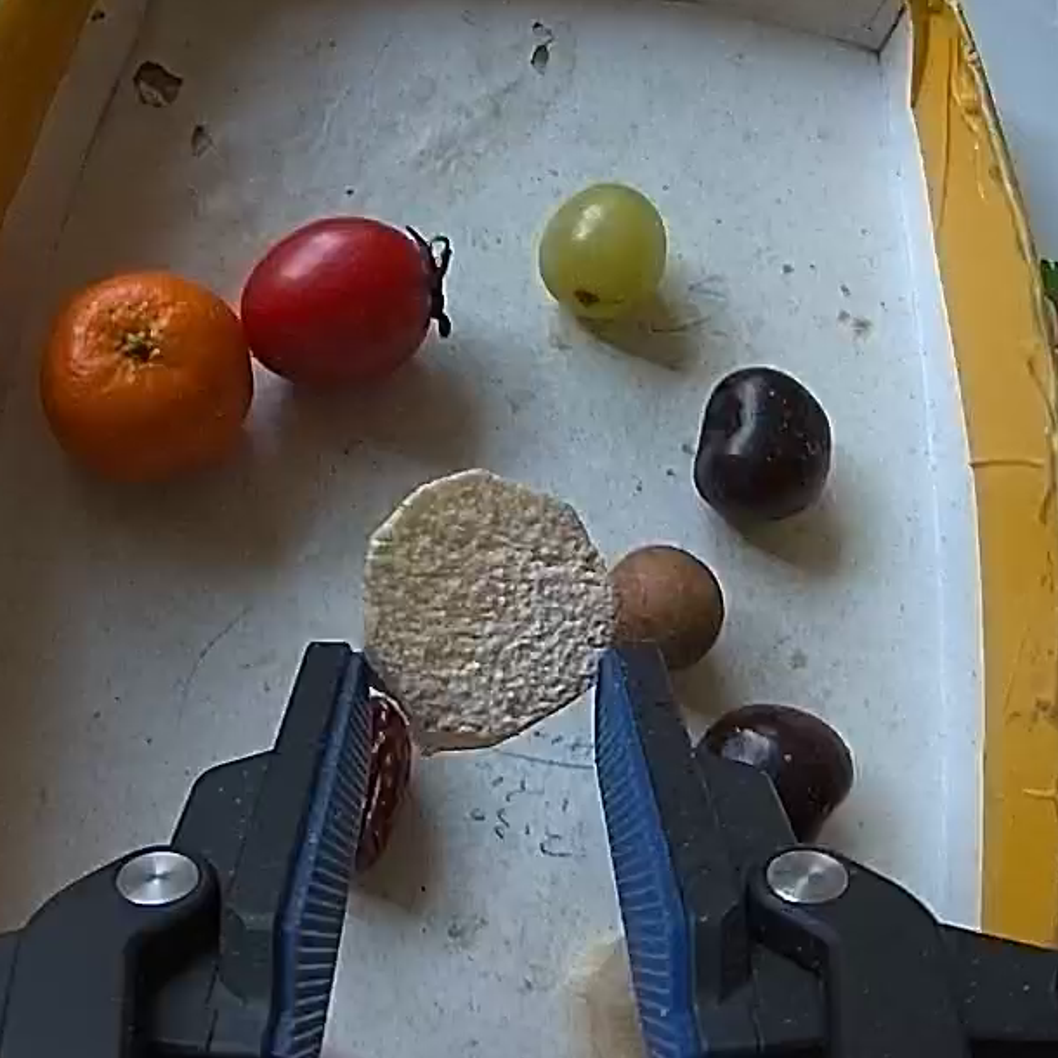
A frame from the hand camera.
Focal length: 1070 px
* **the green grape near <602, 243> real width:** 2.3 cm
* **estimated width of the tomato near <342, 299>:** 3.4 cm
